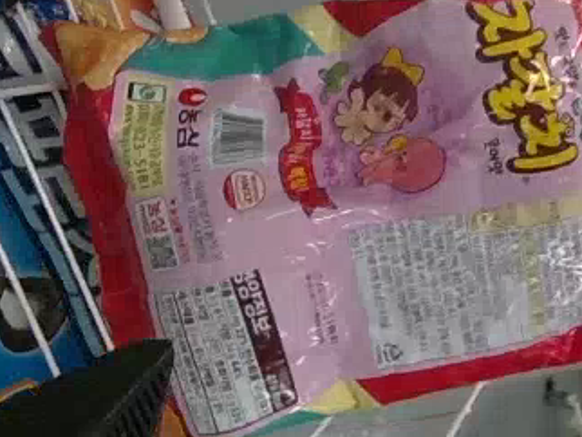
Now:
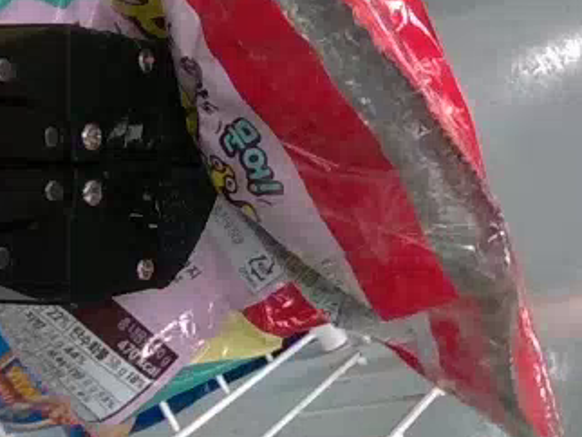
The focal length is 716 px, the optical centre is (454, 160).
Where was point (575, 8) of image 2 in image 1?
hidden
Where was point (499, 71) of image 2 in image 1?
hidden
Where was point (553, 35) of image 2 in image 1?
hidden
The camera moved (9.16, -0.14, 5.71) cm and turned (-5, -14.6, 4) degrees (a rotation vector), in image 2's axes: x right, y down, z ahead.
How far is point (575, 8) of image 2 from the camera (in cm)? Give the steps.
Match in image 1: hidden, so can't triangulate
Depth by eye ≈ 286.4 cm
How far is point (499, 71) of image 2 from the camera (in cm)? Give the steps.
Match in image 1: hidden, so can't triangulate
Depth by eye ≈ 237.3 cm
